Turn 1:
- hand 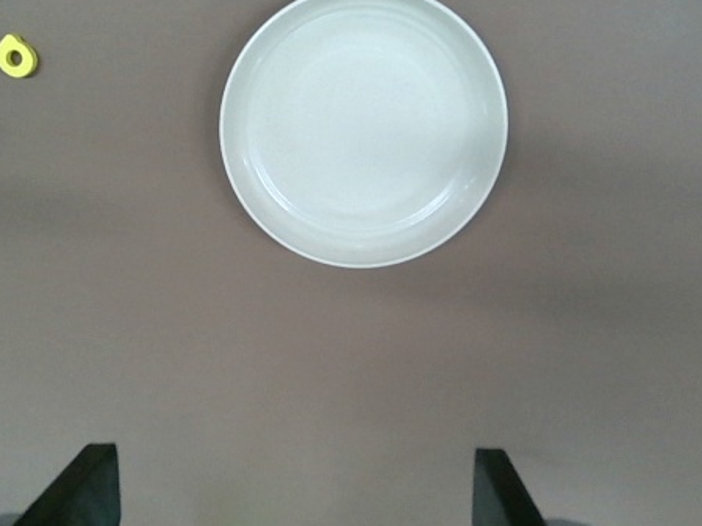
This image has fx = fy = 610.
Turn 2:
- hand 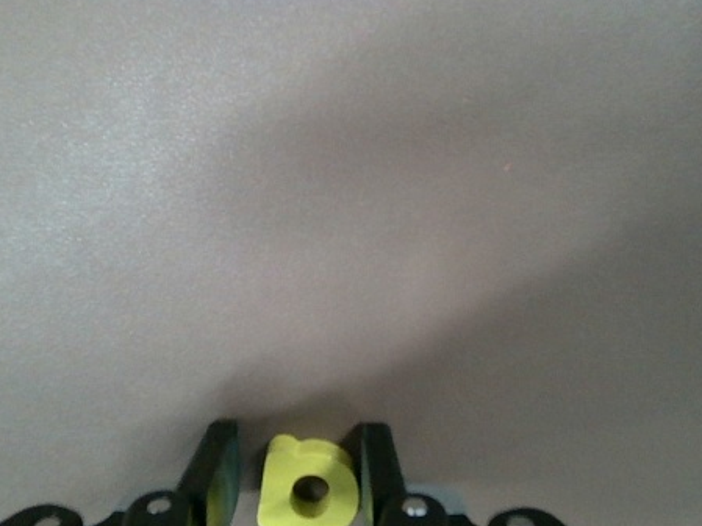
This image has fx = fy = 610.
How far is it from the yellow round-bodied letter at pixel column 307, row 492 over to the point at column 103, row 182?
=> 9.3 centimeters
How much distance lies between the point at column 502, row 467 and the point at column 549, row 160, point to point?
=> 7.9 centimeters
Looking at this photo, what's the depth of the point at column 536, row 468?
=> 15.9 centimeters
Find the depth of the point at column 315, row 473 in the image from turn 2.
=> 14.9 centimeters
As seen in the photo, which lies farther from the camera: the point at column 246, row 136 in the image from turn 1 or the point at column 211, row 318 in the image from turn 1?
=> the point at column 211, row 318 in the image from turn 1
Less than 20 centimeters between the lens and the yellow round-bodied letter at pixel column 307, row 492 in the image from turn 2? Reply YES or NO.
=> YES
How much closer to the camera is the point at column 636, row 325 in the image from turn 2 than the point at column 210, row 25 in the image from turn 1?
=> 25.4 centimeters
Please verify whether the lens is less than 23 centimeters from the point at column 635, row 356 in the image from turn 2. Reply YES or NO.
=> YES
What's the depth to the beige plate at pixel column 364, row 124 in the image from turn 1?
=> 43.1 centimeters
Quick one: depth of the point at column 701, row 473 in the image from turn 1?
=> 58.0 centimeters
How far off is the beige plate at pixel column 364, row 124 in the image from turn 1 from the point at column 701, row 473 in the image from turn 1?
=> 46.4 centimeters
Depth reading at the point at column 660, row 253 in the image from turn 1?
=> 48.4 centimeters
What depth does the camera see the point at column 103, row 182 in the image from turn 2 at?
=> 14.5 centimeters
